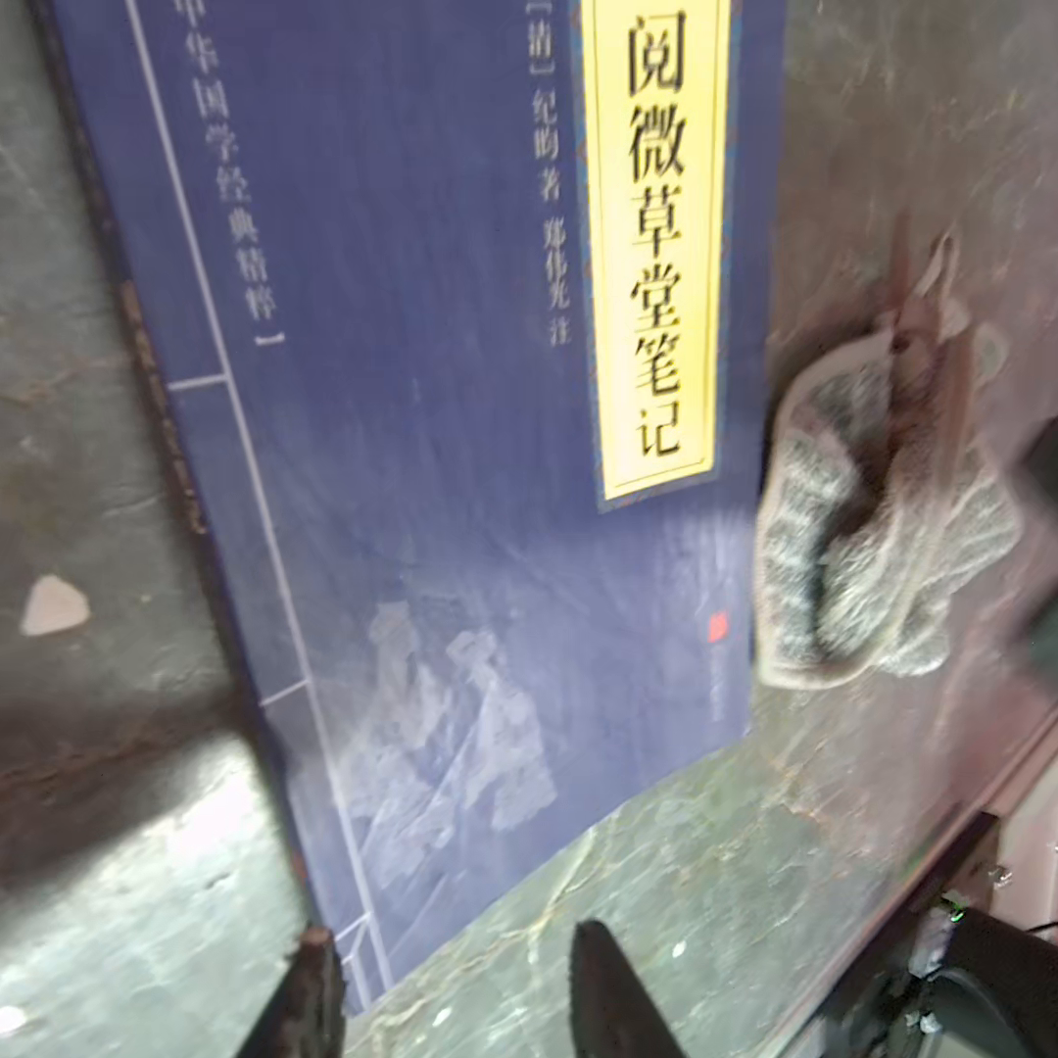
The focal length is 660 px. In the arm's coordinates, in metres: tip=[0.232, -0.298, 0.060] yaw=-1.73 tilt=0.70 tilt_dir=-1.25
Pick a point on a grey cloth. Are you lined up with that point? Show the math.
Grey cloth: pixel (886, 511)
Going straight down, the gripper lands at: (338, 840)
Error right in the image ≈ 0.191 m
Error up in the image ≈ 0.050 m
Image right, in the arm's axes = (cos(yaw), sin(yaw)) = (cos(-1.73), sin(-1.73)) = (-0.159, -0.987)
Image up, in the arm's axes = (-sin(yaw), cos(yaw)) = (0.987, -0.159)
Move = error right * image right + error up * image up = 0.191 * (-0.159, -0.987) + 0.050 * (0.987, -0.159) = (0.019, -0.196) m
New position = tip + move = (0.232, -0.298) + (0.019, -0.196) = (0.251, -0.494) m
Distance to move = sqrt(0.019^2 + (-0.196)^2) = 0.197 m
Lined up (within 0.02 m)? 0.197 >= 0.02, so no
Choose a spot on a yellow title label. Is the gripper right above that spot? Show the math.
Yellow title label: pixel (656, 46)
Going straight down, the gripper lands at: (338, 840)
Error right in the image ≈ 0.065 m
Error up in the image ≈ 0.140 m
Image right, in the arm's axes = (cos(yaw), sin(yaw)) = (cos(-1.73), sin(-1.73)) = (-0.159, -0.987)
Image up, in the arm's axes = (-sin(yaw), cos(yaw)) = (0.987, -0.159)
Move = error right * image right + error up * image up = 0.065 * (-0.159, -0.987) + 0.140 * (0.987, -0.159) = (0.128, -0.086) m
New position = tip + move = (0.232, -0.298) + (0.128, -0.086) = (0.360, -0.384) m
Distance to move = sqrt(0.128^2 + (-0.086)^2) = 0.154 m
Lined up (within 0.02 m)? 0.154 >= 0.02, so no
